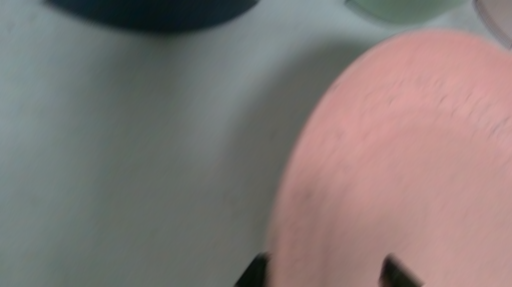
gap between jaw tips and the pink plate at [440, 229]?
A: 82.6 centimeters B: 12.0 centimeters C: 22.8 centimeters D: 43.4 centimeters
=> B
